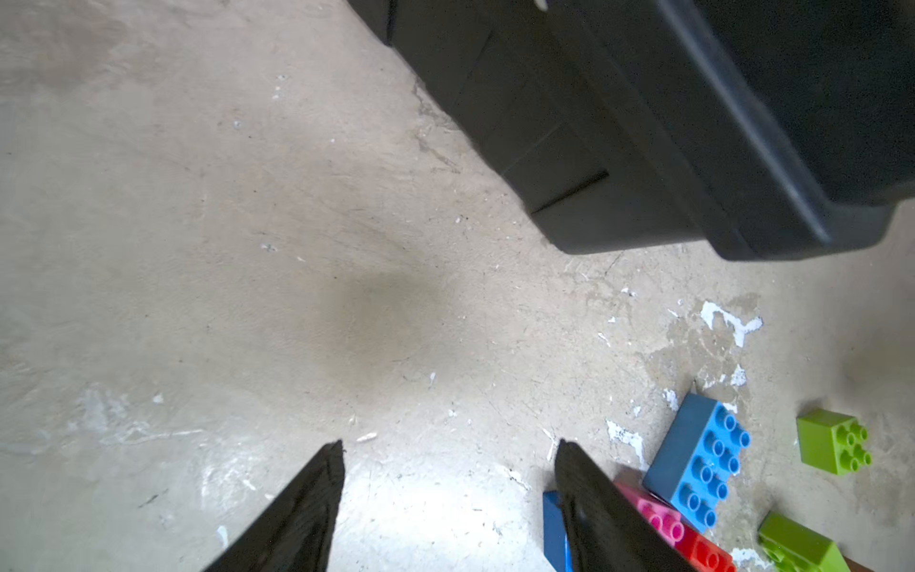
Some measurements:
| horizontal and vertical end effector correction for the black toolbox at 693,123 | 0.057 m right, 0.085 m up |
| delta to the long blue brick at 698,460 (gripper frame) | 0.139 m right, 0.080 m down, 0.057 m forward |
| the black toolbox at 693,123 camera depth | 0.077 m |
